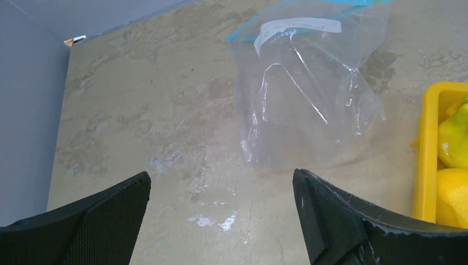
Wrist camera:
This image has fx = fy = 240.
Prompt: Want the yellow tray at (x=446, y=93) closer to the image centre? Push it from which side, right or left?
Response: right

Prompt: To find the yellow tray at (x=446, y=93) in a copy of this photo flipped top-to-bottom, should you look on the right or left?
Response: right

